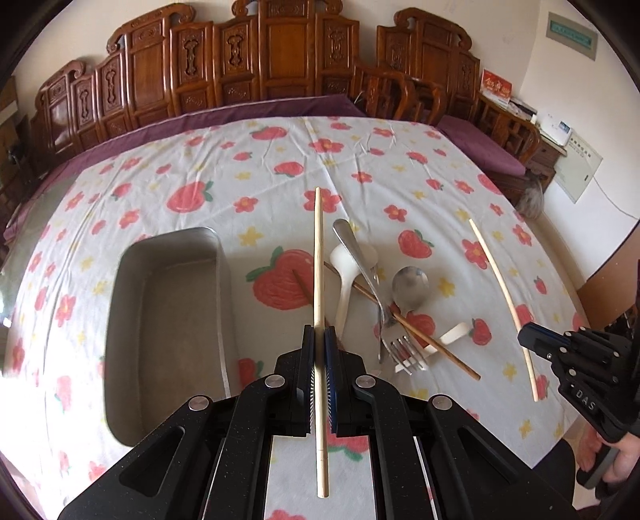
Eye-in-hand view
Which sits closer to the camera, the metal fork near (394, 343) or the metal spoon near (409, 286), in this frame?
The closer one is the metal fork.

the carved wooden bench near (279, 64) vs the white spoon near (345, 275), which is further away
That's the carved wooden bench.

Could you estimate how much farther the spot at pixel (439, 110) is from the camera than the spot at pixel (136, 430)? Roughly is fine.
About 47 cm further away.

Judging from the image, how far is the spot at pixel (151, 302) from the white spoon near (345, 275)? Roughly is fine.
It comes to 22 cm.

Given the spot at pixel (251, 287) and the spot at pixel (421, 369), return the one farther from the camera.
That's the spot at pixel (251, 287).

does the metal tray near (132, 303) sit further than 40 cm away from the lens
no

